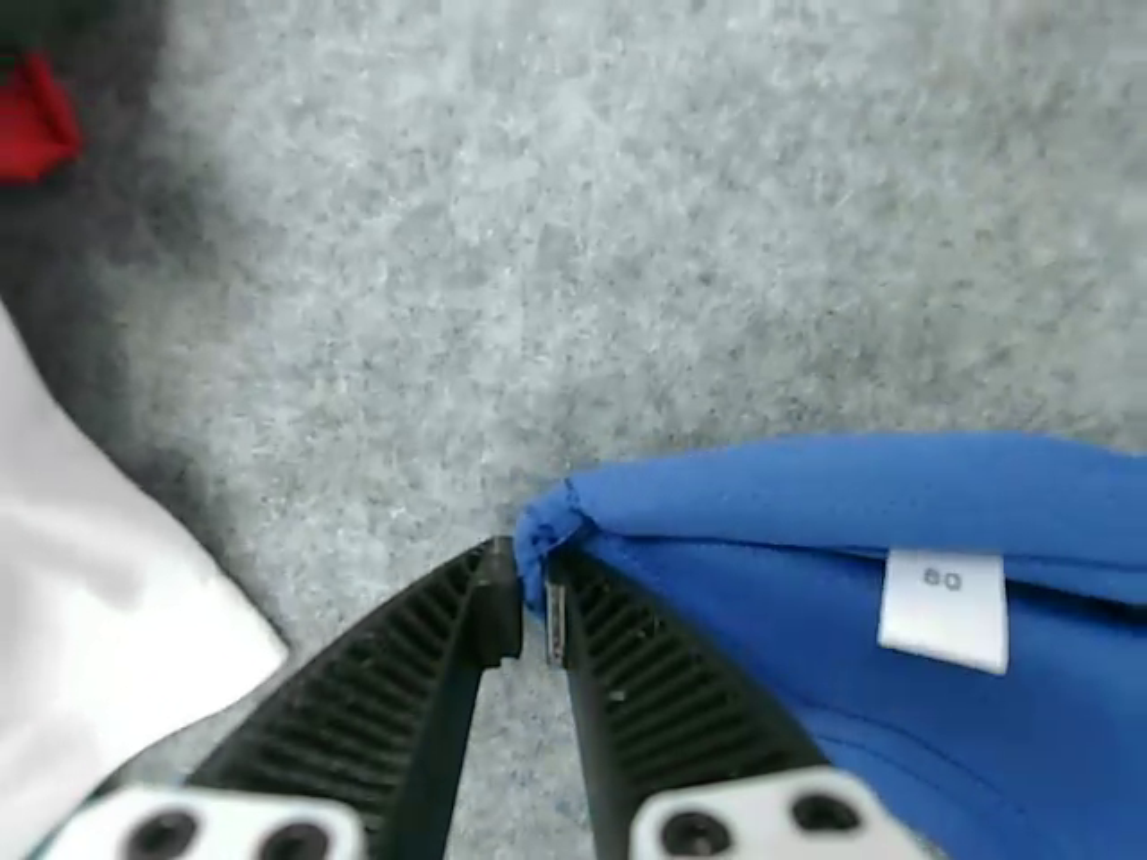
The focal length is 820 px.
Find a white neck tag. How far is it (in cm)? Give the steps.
Pixel: (941, 606)
Edges: (941, 659), (953, 552)
Apparent size = sqrt((953 - 941)^2 + (659 - 552)^2) = 108 px
Real size ≈ 1.4 cm
Depth = focal length * real size / apparent size = 820 * 1.4 / 108 = 10.6 cm
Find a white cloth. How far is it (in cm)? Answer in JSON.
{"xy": [90, 592], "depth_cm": 12.9}
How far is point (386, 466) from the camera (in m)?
0.126
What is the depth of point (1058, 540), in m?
0.106
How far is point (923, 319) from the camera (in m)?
0.122
